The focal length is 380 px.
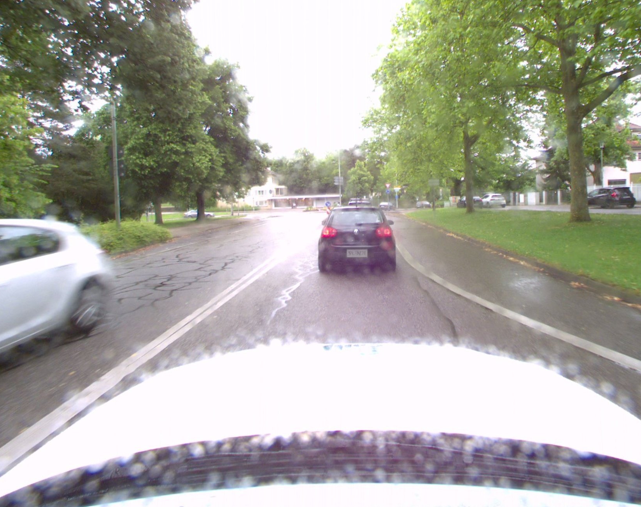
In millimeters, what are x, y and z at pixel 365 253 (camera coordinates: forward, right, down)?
(7841, 949, -23)

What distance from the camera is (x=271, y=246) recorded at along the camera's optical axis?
13.9 metres

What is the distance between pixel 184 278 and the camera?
8533 millimetres

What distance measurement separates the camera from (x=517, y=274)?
774 centimetres

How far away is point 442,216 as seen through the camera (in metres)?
27.7

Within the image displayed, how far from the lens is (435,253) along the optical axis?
11.1 meters

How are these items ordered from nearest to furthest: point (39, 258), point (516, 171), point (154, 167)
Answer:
point (39, 258), point (154, 167), point (516, 171)

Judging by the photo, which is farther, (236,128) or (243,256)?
(236,128)

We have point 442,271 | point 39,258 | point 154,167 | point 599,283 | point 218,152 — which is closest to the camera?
point 39,258

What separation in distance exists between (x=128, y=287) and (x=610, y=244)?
10.8 meters

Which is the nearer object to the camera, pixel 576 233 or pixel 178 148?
pixel 576 233

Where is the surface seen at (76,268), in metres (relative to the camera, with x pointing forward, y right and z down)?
(4.78, -2.89, 0.15)

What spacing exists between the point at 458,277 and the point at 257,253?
21.3 feet

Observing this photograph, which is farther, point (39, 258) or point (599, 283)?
point (599, 283)

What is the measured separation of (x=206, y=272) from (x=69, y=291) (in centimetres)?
438

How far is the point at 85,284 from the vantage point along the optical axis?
4972 millimetres

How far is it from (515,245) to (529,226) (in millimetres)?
5183

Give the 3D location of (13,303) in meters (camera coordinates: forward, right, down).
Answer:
(3.96, -2.94, 0.44)

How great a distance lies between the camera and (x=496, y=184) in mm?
60245

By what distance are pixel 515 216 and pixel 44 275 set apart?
21472 mm

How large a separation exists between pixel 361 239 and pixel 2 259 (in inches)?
219

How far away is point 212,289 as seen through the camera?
23.4 feet

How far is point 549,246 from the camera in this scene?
9984 mm
